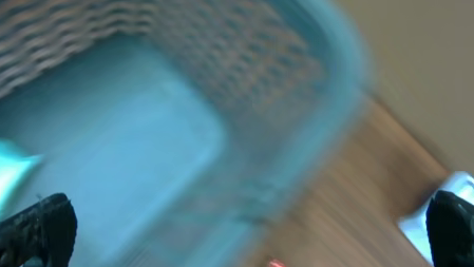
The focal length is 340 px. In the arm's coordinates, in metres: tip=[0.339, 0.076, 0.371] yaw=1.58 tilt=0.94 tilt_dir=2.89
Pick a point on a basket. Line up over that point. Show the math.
Basket: pixel (133, 39)
Where the gripper would land: (148, 241)
Error right in the picture ≈ -0.056 m
Error up in the picture ≈ 0.265 m
Picture right, in the arm's axes = (cos(yaw), sin(yaw)) = (cos(1.58), sin(1.58)) = (-0.009, 1.000)
Picture up, in the arm's axes = (-sin(yaw), cos(yaw)) = (-1.000, -0.009)
Move = error right × picture right + error up × picture up = -0.056 × (-0.009, 1.000) + 0.265 × (-1.000, -0.009) = (-0.264, -0.058) m
New position = tip + move = (0.339, 0.076) + (-0.264, -0.058) = (0.075, 0.018) m
Length of the move = √((-0.264)² + (-0.058)²) = 0.270 m
Already lined up (within 0.02 m)? 0.270 ≥ 0.02, so no
